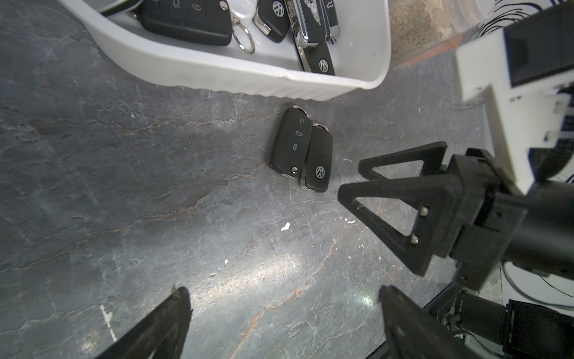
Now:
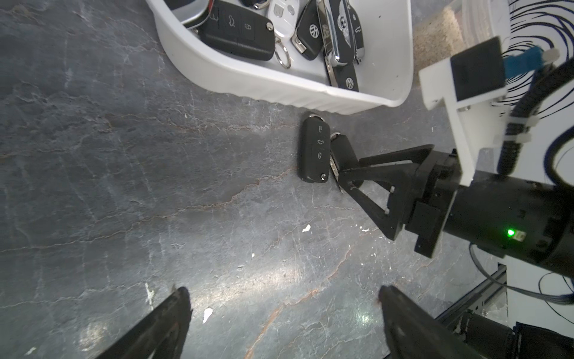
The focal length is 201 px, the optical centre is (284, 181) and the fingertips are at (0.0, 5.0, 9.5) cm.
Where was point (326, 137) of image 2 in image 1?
[307, 129]
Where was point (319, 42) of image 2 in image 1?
[285, 21]
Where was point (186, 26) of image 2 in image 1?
[116, 9]
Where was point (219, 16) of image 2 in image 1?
out of view
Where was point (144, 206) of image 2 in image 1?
[90, 221]
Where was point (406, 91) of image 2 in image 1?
[384, 70]
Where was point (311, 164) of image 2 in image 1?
[284, 157]
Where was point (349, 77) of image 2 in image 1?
[323, 59]
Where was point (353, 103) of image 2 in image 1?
[325, 88]
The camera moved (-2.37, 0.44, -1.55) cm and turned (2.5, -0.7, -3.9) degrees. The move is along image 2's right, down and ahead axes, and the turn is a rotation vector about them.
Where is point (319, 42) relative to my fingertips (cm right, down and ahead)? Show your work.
Match in image 1: (285, 21)
Lens distortion: small
Without the rotation = (285, 21) rotated by (-2.5, 0.7, 3.9) degrees = (298, 35)
Parallax in x = 298 - 319 = -21 px
Pixels from centre = 298 - 284 = 14 px
Depth = (focal length * move right - pixels from centre * move ahead) / parallax = (201 * (-2.37) - 14 * (-1.55)) / (-21) = (-476.37 - (-21.7)) / (-21) = -454.67 / (-21) = 21.7 cm
Right of the camera ~ 3.8 cm
Down from the camera ~ -14.1 cm
Offset = (right, down, depth) - fingertips = (3.8, -14.1, 21.7) - (0.0, 5.0, 9.5) = (3.8, -19.1, 12.2) cm
Between the fingers? no
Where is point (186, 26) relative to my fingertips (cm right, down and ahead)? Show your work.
Match in image 1: (116, 9)
Lens distortion: small
Without the rotation = (116, 9) rotated by (-2.5, 0.7, 3.9) degrees = (137, 15)
Parallax in x = 137 - 186 = -49 px
Pixels from centre = 137 - 284 = -147 px
Depth = (focal length * move right - pixels from centre * move ahead) / parallax = (201 * (-2.37) - (-147) * (-1.55)) / (-49) = (-476.37 - 227.85) / (-49) = -704.22 / (-49) = 14.4 cm
Right of the camera ~ -7.0 cm
Down from the camera ~ -10.4 cm
Offset = (right, down, depth) - fingertips = (-7.0, -10.4, 14.4) - (0.0, 5.0, 9.5) = (-7.0, -15.4, 4.9) cm
Between the fingers? no
